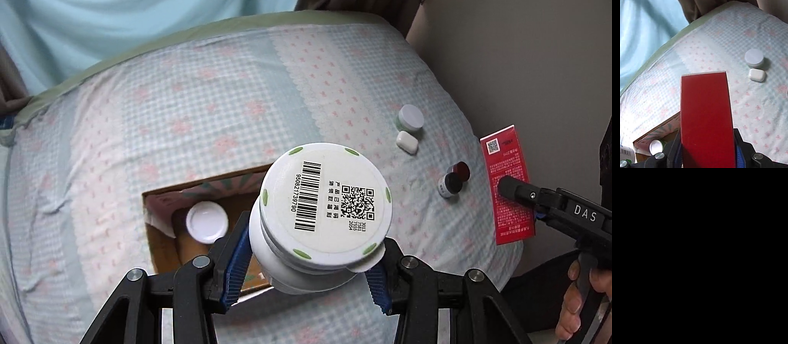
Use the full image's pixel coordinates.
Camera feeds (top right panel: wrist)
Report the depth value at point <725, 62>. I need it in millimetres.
It's about 514 mm away.
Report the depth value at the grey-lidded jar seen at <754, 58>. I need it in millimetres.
It's about 423 mm away.
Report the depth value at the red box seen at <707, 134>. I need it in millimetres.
It's about 89 mm away.
